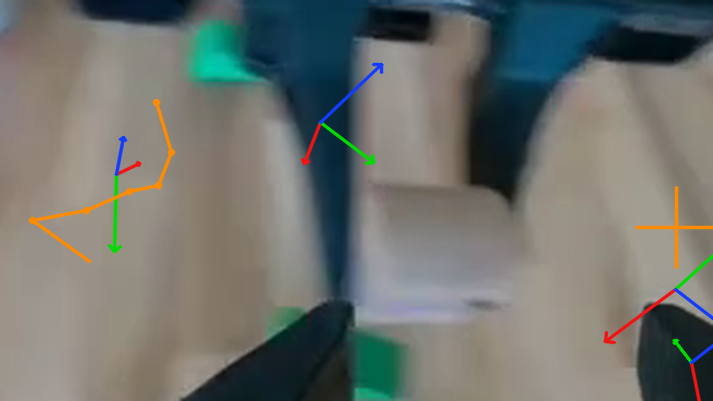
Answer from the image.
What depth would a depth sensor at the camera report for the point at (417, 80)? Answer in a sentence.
The point at (417, 80) sits about 20in away.
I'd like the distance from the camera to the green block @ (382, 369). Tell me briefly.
Roughly 14in.
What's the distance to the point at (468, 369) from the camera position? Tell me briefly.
Roughly 15in from the viewpoint.
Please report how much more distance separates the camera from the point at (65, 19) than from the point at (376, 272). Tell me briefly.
13in farther.
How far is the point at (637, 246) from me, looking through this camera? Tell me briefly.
About 17in.
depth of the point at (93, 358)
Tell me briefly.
Close to 15in.
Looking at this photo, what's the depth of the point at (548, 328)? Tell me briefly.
15in or so.
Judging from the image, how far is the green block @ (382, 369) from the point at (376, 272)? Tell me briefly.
approx 8in
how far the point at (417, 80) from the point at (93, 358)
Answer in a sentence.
My estimate is 10in.
